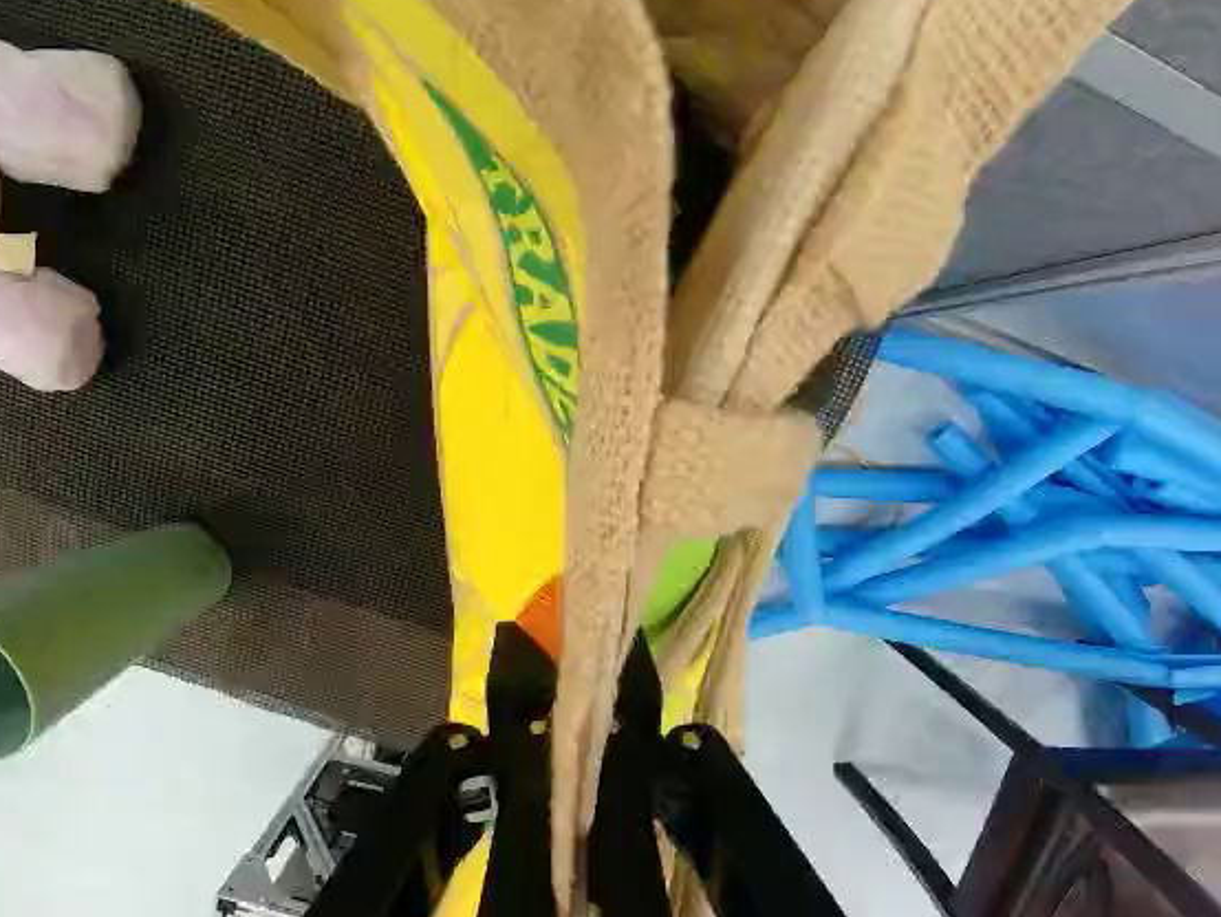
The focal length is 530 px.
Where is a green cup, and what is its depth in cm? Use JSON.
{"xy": [14, 662], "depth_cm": 24.2}
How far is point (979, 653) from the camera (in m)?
0.920
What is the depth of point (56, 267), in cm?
34.9
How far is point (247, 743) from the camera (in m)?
1.206
